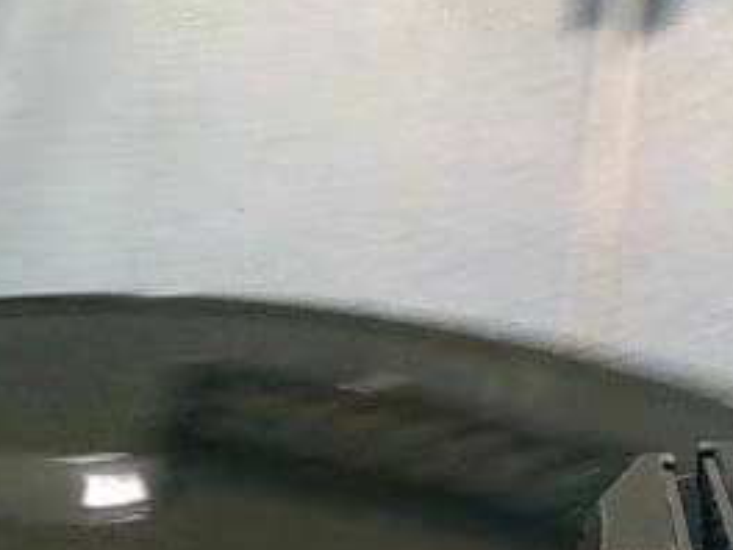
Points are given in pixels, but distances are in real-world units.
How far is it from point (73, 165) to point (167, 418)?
28.7cm

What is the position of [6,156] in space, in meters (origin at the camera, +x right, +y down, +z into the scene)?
(-0.168, -0.055, 0.572)

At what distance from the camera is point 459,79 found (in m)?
0.49

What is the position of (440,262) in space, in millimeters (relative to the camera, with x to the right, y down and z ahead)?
(31, -5, 469)

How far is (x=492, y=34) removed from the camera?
1.620 ft

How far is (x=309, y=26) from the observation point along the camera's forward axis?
0.54 metres

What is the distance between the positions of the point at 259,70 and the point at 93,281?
122mm

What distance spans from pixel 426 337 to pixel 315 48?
0.927 feet

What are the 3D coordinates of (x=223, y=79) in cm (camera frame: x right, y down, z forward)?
(-6.4, -9.0, 54.4)

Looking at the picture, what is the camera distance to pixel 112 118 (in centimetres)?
56.0

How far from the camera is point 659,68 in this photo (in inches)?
18.01

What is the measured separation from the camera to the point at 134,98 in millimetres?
559

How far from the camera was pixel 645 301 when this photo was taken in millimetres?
428

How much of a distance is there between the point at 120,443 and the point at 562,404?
120mm

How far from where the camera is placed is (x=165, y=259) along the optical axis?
525 millimetres

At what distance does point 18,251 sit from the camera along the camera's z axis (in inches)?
21.83
